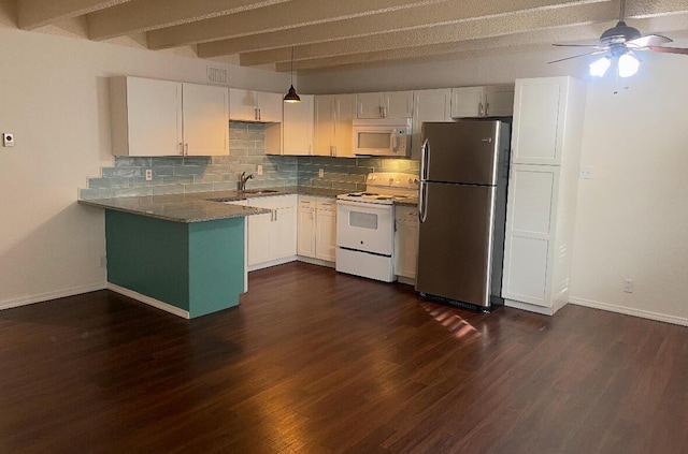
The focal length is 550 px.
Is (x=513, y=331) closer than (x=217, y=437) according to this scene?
No

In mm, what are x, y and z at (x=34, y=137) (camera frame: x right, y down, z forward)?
(-2741, -791, 4836)

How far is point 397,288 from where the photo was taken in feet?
19.1

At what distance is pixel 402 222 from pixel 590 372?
258cm

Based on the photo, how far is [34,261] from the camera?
498 cm

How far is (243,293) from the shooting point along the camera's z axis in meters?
5.32

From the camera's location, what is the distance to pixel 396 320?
479 cm

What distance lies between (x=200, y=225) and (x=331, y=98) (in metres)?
2.84

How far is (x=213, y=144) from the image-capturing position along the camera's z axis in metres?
5.90

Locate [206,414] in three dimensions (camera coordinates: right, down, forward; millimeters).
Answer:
(-776, 1065, 3086)

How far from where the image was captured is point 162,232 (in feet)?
15.6

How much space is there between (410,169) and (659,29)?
2.82 metres

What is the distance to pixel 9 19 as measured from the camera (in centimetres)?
455

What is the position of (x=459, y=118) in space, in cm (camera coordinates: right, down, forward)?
(122, -115, 576)

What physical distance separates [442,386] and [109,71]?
13.9 feet

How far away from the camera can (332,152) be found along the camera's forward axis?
6.74 metres

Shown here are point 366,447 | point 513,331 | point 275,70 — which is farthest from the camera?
point 275,70

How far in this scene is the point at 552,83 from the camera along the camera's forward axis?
4.70 meters

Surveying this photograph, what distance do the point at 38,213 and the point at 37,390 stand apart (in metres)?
2.17

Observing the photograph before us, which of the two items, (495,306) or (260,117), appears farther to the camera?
(260,117)

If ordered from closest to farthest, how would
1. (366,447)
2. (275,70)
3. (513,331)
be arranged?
(366,447), (513,331), (275,70)

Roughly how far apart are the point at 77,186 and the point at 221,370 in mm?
2657

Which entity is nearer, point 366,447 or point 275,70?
point 366,447
